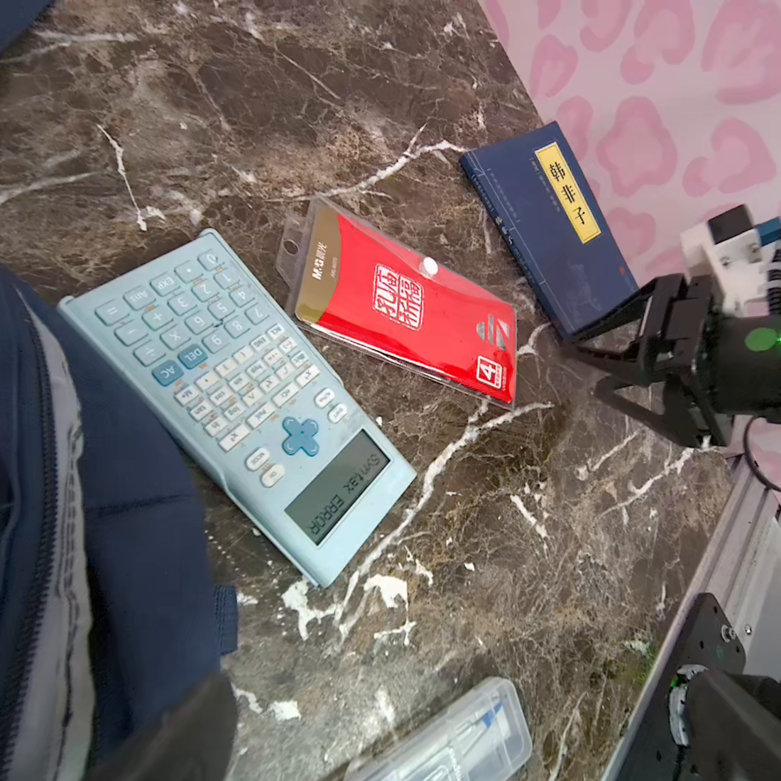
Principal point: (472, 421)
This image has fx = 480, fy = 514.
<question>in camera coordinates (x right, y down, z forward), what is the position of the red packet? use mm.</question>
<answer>-54, -77, 302</answer>
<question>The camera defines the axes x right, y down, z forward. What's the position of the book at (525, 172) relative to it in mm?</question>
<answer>62, -216, 436</answer>
